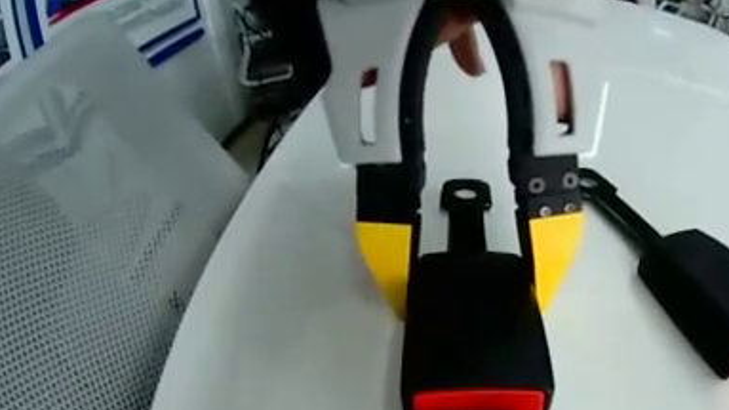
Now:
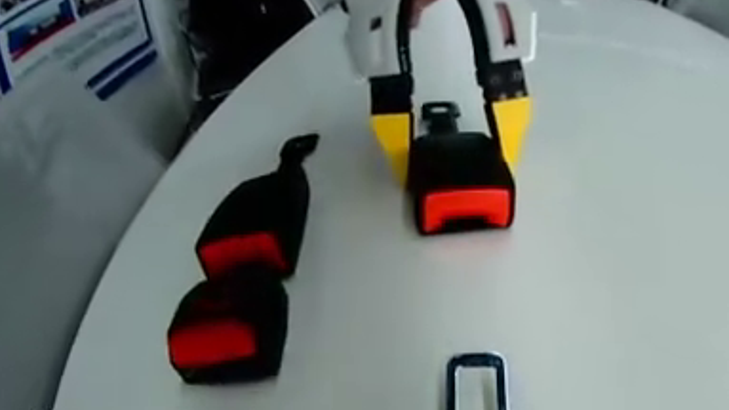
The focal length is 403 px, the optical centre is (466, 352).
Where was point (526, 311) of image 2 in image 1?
out of view
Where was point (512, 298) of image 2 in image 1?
out of view
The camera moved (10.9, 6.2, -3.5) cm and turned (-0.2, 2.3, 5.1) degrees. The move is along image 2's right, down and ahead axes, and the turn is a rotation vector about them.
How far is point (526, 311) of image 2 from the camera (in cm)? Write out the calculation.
In image 1: out of view, so can't triangulate
Depth by eye ≈ 17.5 cm
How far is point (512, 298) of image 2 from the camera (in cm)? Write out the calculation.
In image 1: out of view, so can't triangulate
Depth by eye ≈ 17.9 cm
